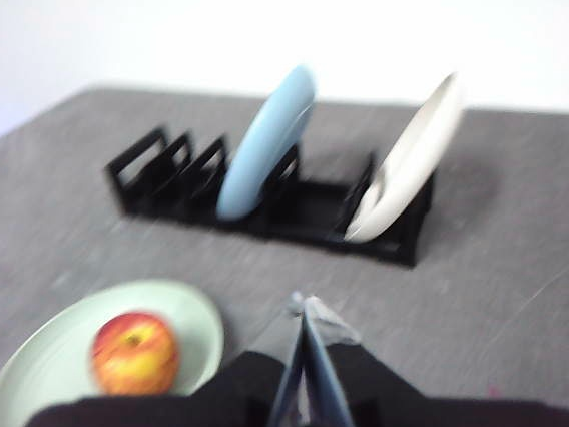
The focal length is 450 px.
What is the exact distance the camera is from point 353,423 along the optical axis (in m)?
0.071

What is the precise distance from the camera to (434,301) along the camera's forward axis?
0.444 metres

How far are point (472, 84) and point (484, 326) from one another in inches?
18.72

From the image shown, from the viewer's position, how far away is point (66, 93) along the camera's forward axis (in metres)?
1.124

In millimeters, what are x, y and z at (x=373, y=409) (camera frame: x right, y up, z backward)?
(12, -27, -62)

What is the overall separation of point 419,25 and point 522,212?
36.2 cm

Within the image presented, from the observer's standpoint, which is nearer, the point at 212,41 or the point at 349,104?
the point at 349,104

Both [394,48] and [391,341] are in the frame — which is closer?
[391,341]

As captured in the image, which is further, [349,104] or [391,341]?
[349,104]

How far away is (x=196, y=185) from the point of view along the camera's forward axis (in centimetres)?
60.8

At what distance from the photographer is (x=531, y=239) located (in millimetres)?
493

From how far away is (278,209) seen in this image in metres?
0.582

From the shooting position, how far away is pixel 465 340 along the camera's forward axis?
402 millimetres

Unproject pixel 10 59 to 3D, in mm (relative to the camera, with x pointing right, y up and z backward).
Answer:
(-654, 368, -1119)

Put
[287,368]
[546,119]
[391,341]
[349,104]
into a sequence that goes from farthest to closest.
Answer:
[349,104], [546,119], [391,341], [287,368]

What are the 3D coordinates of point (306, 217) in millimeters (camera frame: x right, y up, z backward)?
(28, -4, -577)

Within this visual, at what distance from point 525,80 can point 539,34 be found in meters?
0.071

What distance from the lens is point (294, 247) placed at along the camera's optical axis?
21.23 inches

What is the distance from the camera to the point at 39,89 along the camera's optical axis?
1.144 meters

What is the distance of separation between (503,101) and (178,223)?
55.4cm

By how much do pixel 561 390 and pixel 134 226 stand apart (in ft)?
1.689

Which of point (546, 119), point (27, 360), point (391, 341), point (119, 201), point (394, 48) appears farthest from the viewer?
point (394, 48)

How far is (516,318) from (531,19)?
1.556 feet
